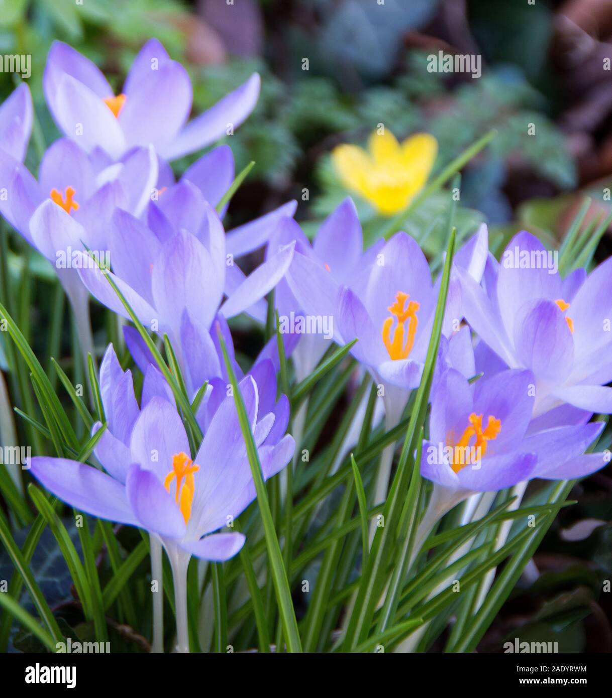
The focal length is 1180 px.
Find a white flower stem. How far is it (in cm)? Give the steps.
Location: (157, 594)
Endpoints: (156, 536), (159, 653)
Size in the image = √((159 − 156)² + (653 − 536)²) = 117 px
Actual size ≈ 3.2 cm
Depth = focal length × actual size ÷ size in the image = 1180 × 3.2 ÷ 117 = 32.3 cm
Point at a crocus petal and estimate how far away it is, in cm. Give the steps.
Location: (524, 277)
Endpoints: (492, 347), (533, 236)
Size in the image = √((533 − 492)² + (347 − 236)²) = 118 px
Actual size ≈ 3.2 cm
Depth = focal length × actual size ÷ size in the image = 1180 × 3.2 ÷ 118 = 32.0 cm
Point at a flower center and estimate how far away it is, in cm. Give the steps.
Location: (182, 482)
Endpoints: (180, 452), (186, 522)
Size in the image = √((186 − 180)² + (522 − 452)²) = 70 px
Actual size ≈ 1.8 cm
Depth = focal length × actual size ÷ size in the image = 1180 × 1.8 ÷ 70 = 30.3 cm
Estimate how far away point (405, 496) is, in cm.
31.5
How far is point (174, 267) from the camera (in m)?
0.306
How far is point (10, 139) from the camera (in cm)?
34.4
